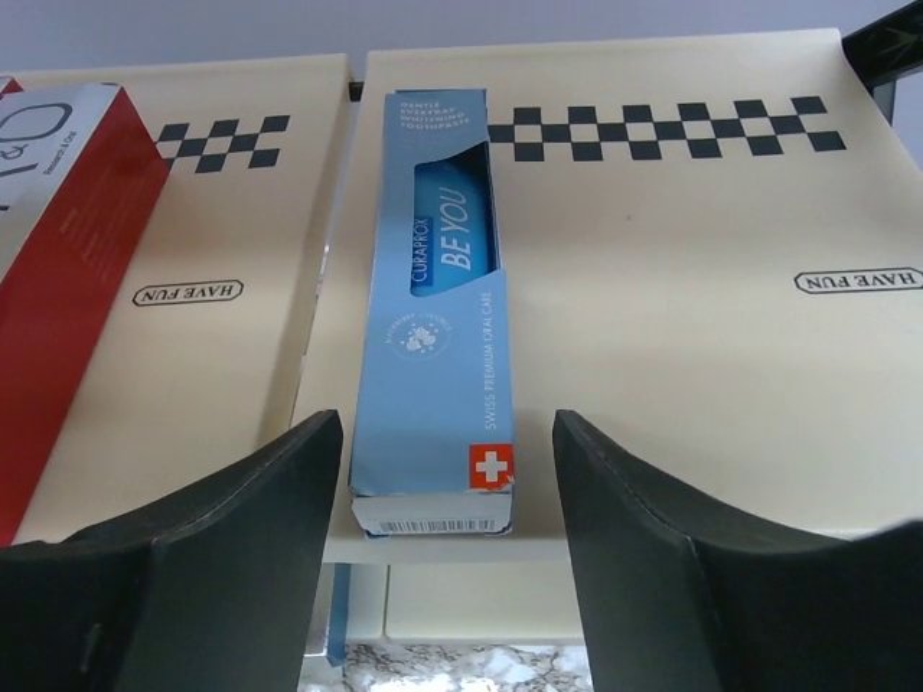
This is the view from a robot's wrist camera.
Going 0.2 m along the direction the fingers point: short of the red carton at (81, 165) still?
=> No.
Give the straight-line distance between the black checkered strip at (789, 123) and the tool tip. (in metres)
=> My estimate: 0.206 m.
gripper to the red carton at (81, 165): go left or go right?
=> I'd say left.
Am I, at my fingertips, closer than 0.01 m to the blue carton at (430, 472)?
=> No.
